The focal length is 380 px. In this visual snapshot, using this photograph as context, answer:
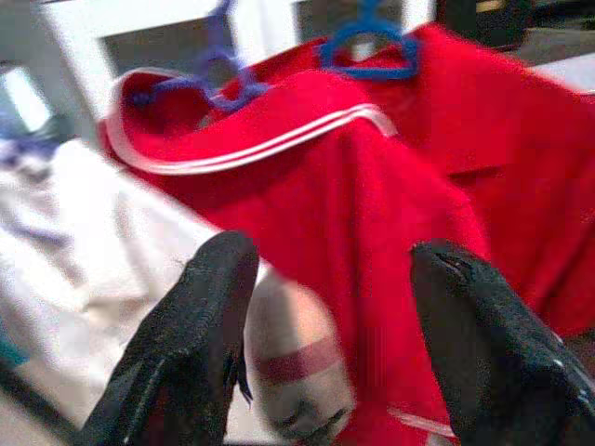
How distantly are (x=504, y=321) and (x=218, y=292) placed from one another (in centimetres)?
5.0

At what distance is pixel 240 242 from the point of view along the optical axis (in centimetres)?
8.9

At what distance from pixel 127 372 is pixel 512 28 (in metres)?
1.085

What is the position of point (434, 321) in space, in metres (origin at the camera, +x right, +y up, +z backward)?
(0.030, -0.023, -0.086)

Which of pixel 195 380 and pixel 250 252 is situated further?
pixel 250 252

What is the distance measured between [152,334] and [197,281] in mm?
13

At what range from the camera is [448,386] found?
0.079 metres

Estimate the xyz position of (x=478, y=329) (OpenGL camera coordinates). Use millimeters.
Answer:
(32, -19, -67)

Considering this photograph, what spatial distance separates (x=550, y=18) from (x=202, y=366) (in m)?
1.182

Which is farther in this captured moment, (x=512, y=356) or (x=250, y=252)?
(x=250, y=252)

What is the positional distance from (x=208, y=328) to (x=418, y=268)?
0.056 metres

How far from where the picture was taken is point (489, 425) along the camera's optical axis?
0.218 ft

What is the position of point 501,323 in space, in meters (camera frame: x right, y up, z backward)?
(0.034, -0.017, -0.064)

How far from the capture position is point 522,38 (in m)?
0.892

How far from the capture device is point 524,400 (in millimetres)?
59

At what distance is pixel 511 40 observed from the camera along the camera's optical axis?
89.1 centimetres

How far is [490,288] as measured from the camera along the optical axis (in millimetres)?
71

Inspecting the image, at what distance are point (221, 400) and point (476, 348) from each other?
48 millimetres

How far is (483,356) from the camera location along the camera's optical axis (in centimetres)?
6.6

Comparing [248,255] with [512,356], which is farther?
[248,255]

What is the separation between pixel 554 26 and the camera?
2.995 ft
